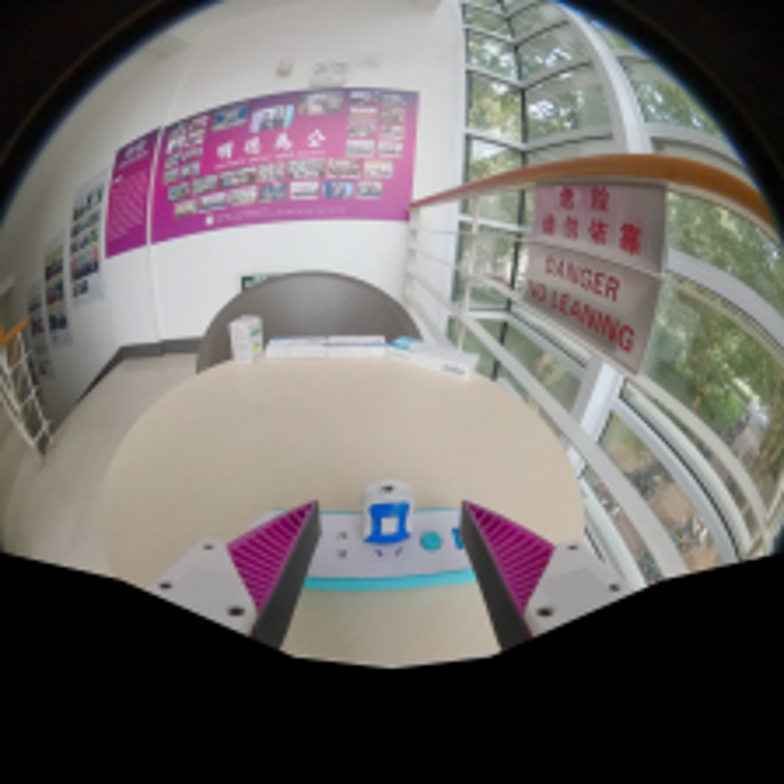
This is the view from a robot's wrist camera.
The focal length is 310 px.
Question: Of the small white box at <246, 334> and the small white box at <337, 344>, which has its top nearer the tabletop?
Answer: The small white box at <337, 344>

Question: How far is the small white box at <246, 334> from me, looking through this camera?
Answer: 48.3 centimetres

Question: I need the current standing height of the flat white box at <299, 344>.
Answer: 2.1 centimetres

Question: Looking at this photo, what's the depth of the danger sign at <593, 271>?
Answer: 42.4 centimetres

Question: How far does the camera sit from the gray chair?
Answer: 108.5 centimetres

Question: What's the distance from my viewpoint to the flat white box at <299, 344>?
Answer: 54.0 centimetres

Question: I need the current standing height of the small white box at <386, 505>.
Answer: 7.9 centimetres

